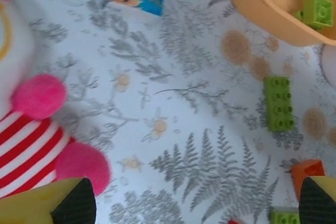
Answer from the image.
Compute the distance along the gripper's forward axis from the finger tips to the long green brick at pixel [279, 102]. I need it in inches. I'd say 10.7 inches.
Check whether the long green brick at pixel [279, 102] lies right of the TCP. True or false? True.
